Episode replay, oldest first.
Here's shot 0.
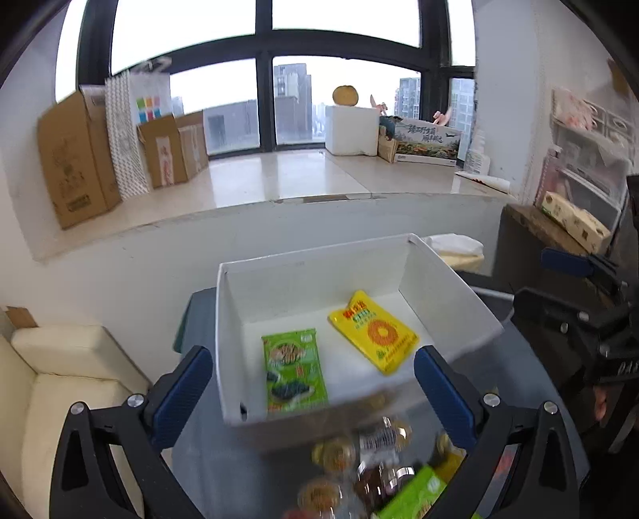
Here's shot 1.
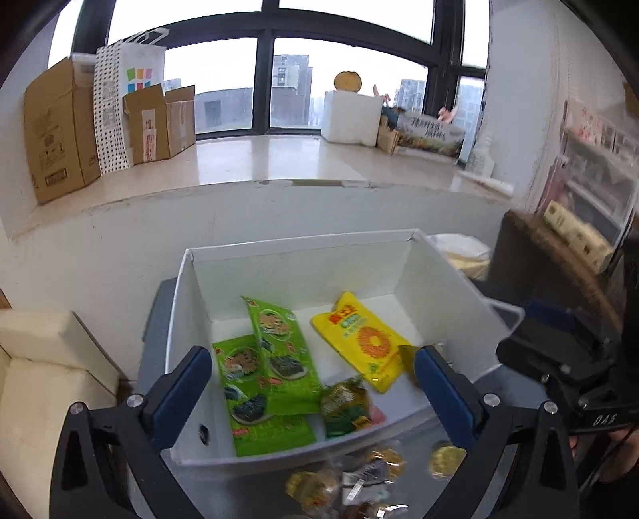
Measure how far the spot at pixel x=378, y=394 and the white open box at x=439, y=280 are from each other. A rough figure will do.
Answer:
0.15 m.
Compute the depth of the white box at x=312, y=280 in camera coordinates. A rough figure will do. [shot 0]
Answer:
0.35 m.
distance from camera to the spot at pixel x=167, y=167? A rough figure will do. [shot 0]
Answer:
0.56 m.
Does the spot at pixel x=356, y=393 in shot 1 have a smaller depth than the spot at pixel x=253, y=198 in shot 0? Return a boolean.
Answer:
True
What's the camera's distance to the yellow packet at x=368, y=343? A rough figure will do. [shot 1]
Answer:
0.28 m.
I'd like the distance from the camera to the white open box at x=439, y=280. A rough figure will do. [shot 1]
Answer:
0.27 m.
